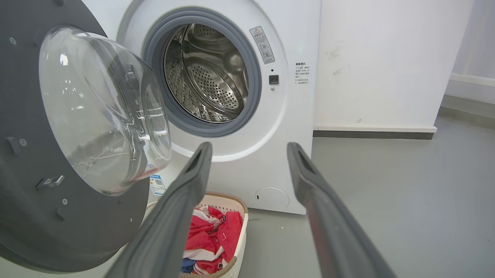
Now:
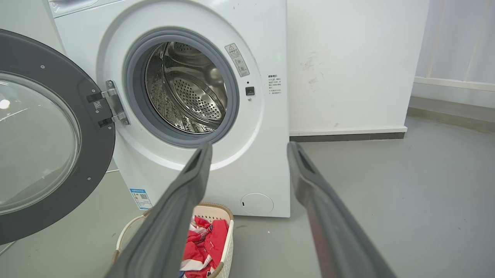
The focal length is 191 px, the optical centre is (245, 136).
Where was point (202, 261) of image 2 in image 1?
[214, 252]
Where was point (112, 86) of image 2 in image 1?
[131, 70]
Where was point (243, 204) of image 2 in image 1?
[257, 197]
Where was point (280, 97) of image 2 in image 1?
[307, 88]
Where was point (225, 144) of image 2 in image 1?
[243, 135]
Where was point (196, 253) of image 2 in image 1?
[208, 243]
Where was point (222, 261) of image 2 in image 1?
[236, 255]
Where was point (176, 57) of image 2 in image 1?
[195, 42]
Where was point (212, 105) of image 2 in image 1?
[230, 94]
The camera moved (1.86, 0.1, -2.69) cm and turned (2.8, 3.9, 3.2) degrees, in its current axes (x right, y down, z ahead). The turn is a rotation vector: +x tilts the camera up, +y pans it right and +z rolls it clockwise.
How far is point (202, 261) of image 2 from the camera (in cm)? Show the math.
In image 1: (214, 252)
Lens distortion: small
With the camera's turn undone = (214, 252) rotated by (-2.8, -3.9, -3.2) degrees = (206, 269)
Shift in y = 269 - 261 = 8 px, too small to triangulate
Depth ~ 52.7 cm
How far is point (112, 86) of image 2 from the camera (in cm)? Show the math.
In image 1: (131, 70)
Lens distortion: small
With the camera's turn undone = (131, 70) rotated by (-2.8, -3.9, -3.2) degrees = (111, 85)
Shift in x = 111 - 112 = -1 px, too small to triangulate
Depth ~ 56.1 cm
